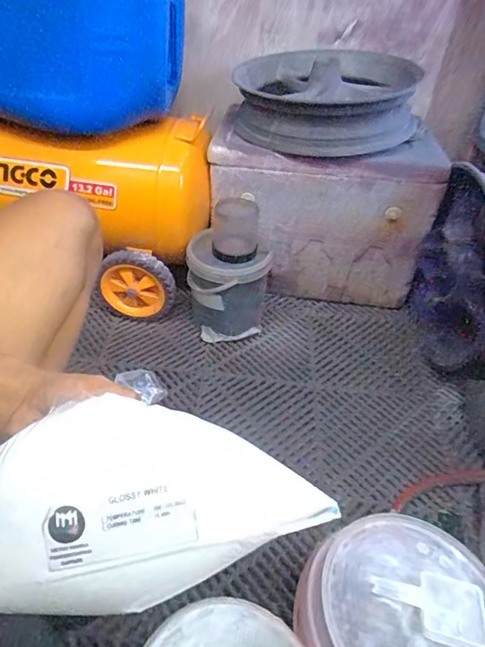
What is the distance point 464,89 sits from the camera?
882 mm

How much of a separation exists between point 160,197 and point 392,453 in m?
0.598

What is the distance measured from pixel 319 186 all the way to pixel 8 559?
0.723 meters

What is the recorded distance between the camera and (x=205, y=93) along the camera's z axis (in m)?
1.040

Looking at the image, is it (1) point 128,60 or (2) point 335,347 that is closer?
(1) point 128,60

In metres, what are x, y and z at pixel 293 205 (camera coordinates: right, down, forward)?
(0.095, -0.227, 0.841)

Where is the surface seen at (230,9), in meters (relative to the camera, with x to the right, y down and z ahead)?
(-0.025, -0.671, 0.883)

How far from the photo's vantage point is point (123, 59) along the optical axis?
70.2cm

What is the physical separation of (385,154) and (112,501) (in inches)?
29.19

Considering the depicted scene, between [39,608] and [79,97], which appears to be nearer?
[39,608]

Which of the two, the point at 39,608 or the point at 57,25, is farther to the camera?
the point at 57,25

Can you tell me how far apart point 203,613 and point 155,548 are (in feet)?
0.755

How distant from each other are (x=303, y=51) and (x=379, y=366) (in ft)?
2.180

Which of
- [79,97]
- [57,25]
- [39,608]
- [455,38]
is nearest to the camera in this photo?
[39,608]

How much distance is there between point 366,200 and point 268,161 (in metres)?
0.189

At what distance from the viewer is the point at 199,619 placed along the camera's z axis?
0.444m

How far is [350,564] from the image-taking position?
17.91 inches

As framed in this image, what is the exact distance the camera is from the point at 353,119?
0.737 metres

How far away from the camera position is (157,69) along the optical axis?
73.4cm

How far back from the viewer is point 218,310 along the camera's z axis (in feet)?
2.764

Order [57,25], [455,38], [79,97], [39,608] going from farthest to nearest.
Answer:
[455,38]
[79,97]
[57,25]
[39,608]

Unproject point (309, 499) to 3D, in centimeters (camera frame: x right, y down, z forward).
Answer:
(3.6, 9.4, 27.3)

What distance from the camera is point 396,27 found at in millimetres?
901
